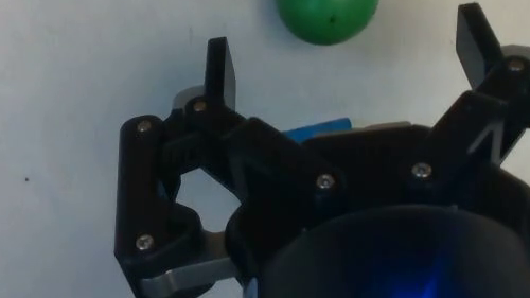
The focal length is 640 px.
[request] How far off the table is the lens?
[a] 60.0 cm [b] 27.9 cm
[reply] [b]
